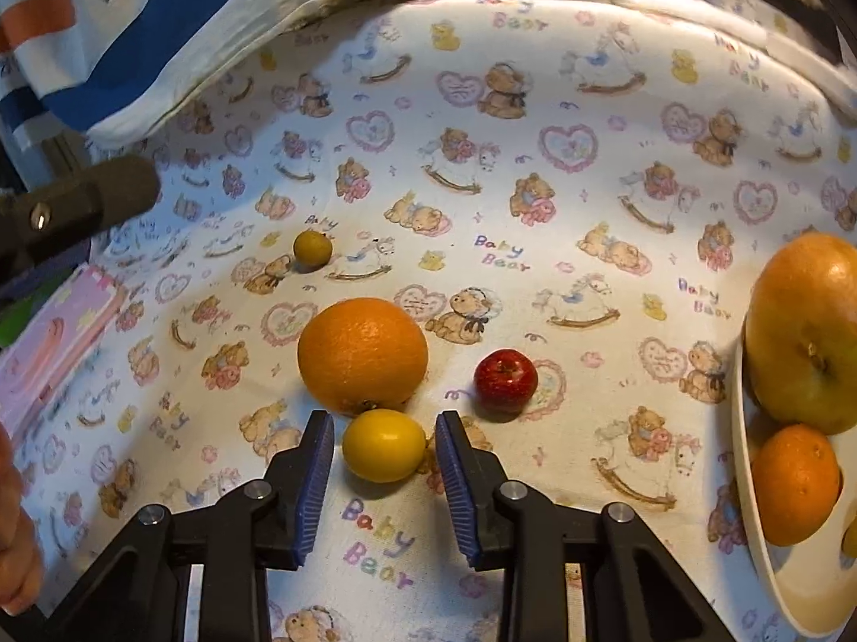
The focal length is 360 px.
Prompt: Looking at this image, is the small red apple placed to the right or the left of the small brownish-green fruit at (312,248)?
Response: Right

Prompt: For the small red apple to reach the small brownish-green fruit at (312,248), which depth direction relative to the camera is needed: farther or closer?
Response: Farther

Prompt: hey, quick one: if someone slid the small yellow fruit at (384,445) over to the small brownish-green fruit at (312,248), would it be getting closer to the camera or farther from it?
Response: Farther

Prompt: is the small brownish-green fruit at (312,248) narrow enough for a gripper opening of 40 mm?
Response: Yes

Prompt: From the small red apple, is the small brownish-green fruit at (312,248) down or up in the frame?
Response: Up

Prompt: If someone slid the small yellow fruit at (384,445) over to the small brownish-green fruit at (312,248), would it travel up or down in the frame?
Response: Up

